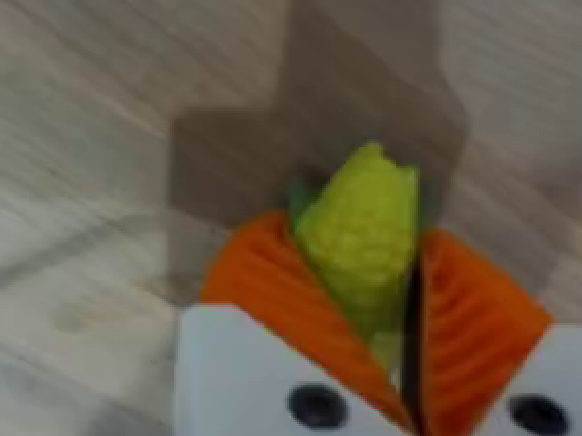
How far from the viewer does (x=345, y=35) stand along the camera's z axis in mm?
179

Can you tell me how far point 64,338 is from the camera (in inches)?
8.38

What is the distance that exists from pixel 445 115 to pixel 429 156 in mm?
11

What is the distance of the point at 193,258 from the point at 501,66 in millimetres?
90

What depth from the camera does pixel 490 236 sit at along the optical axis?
8.35 inches

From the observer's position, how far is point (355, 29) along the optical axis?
0.18 m

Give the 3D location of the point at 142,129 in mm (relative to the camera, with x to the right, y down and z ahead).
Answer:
(-37, -22, 183)

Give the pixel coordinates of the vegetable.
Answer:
[361,228]

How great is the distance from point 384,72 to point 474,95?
0.02m

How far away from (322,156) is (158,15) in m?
0.05

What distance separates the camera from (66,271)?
0.20 metres

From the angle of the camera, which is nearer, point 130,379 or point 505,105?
point 505,105

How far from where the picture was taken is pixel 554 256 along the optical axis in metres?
0.22

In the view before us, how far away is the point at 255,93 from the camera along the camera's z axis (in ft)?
0.60

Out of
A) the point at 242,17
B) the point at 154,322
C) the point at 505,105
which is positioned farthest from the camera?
the point at 154,322

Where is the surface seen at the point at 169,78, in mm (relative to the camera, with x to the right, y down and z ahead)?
(-29, -33, 177)

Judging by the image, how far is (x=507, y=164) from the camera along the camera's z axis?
7.93 inches

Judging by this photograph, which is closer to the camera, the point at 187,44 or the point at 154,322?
the point at 187,44
